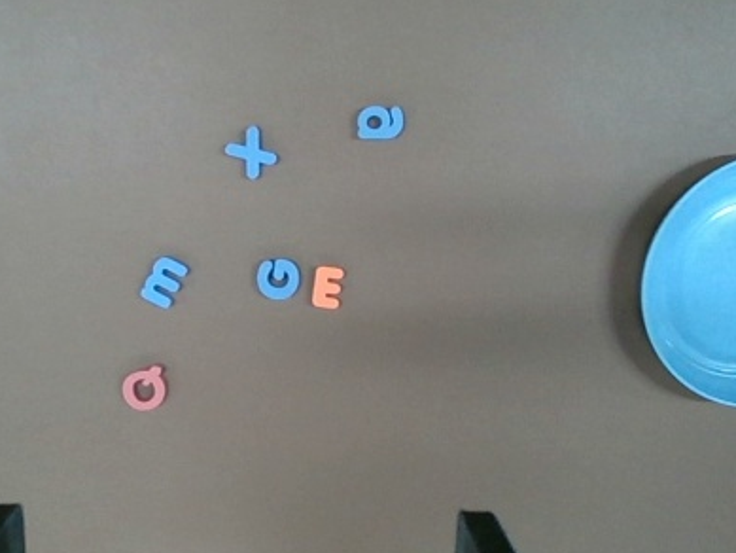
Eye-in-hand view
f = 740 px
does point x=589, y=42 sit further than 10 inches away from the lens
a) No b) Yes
b
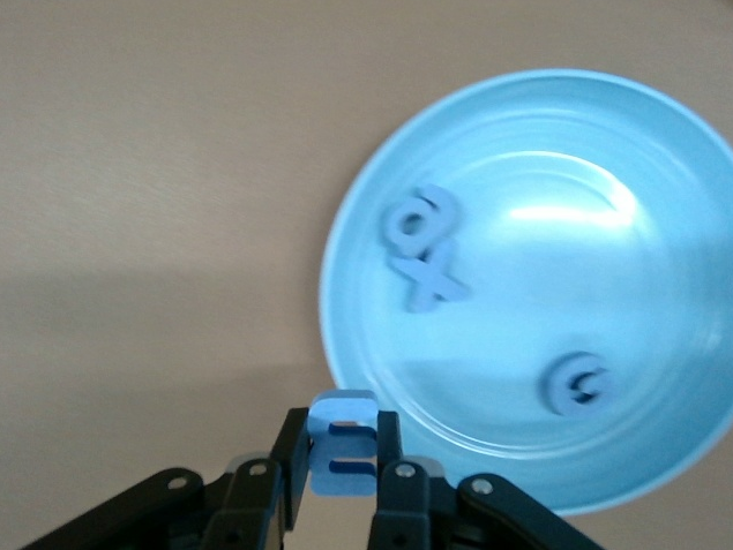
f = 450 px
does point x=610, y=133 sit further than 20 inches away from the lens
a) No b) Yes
a
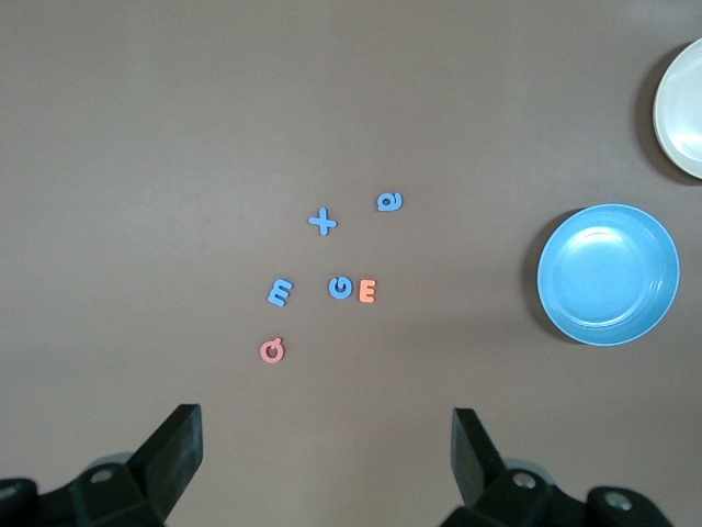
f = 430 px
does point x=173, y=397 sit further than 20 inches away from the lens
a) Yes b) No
a
